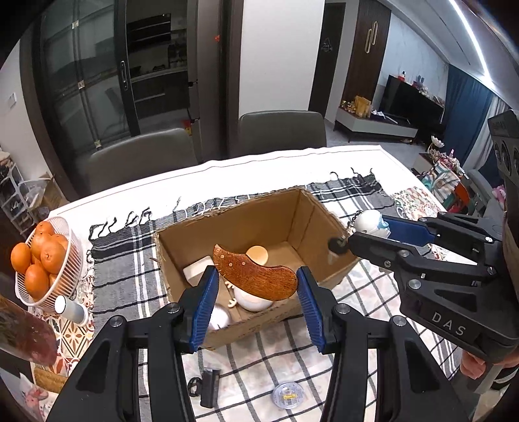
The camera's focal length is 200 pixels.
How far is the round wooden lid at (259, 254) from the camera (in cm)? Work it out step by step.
True size ~ 3.9 cm
Opposite edges: (249, 248), (267, 260)
Size in the image = sqrt((267 - 249)**2 + (260 - 248)**2) = 22 px
Depth = focal length * true size / size in the image = 200 * 3.9 / 22 = 35.5 cm
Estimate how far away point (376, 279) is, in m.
0.367
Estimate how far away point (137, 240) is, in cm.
39.3
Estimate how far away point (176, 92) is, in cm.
241.9
